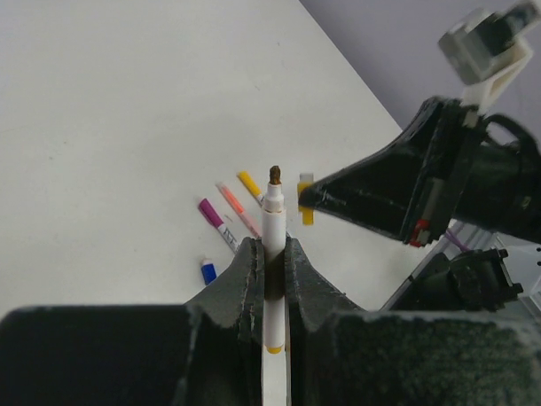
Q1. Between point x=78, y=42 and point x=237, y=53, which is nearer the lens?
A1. point x=78, y=42

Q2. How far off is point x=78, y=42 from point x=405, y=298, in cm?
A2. around 61.6 cm

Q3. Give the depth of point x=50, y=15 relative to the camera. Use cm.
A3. around 49.0 cm

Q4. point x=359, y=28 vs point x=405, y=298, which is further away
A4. point x=359, y=28

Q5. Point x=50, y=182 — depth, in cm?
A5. around 39.2 cm

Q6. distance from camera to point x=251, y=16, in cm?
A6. around 70.0 cm

